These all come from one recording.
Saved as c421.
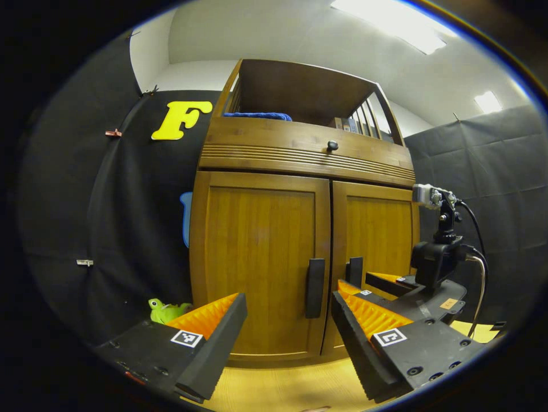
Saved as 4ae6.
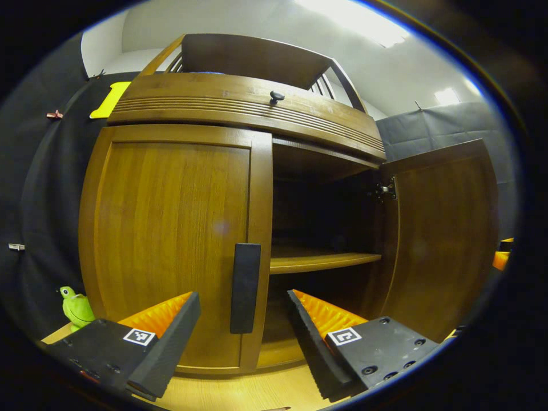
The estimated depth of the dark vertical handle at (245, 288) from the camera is 21 centimeters.
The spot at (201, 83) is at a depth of 25 centimeters.
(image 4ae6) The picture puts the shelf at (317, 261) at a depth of 30 centimeters.
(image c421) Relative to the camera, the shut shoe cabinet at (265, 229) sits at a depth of 35 centimeters.
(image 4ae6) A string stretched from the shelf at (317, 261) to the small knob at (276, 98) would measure 33 centimeters.
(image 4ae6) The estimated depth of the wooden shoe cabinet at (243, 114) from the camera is 26 centimeters.
